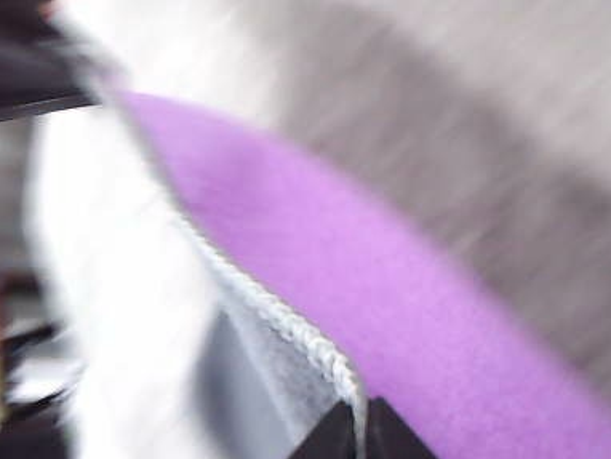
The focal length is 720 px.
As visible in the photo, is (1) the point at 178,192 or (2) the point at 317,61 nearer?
(1) the point at 178,192

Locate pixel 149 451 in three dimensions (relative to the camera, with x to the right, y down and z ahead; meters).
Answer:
(-0.092, 0.132, 0.434)

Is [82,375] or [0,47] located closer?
[0,47]

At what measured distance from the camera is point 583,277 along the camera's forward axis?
0.555 ft

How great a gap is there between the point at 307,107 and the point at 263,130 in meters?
0.042

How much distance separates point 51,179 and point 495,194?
68.3 centimetres

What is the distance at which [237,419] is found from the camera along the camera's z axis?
1.036 feet

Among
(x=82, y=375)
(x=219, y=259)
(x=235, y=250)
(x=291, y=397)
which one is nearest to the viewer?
(x=291, y=397)

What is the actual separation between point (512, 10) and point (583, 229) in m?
0.069

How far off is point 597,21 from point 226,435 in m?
0.233

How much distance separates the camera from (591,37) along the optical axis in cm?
17.5

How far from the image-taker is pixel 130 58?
56.5 cm

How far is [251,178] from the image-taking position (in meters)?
0.260

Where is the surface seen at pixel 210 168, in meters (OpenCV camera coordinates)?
(-0.034, -0.022, 0.265)

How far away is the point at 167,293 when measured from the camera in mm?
433

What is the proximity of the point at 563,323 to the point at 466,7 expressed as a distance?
0.336ft

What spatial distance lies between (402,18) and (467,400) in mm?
140

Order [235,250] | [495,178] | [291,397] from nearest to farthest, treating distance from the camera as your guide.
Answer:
[291,397], [495,178], [235,250]

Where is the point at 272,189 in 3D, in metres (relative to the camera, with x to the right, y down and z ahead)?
(-0.011, -0.014, 0.254)

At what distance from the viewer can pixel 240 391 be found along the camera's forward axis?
315 millimetres

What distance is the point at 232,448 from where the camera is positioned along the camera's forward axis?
1.040 ft

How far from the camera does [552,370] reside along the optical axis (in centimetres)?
17.0
